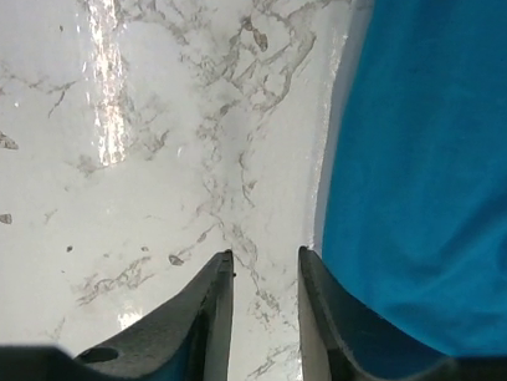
From the camera, how far is the blue cloth at (492,218) (inches)?
=> About 8.3 inches
teleop check: sideways distance from claw to the blue cloth at (492,218) (inches)?
=> Right 3.9 inches
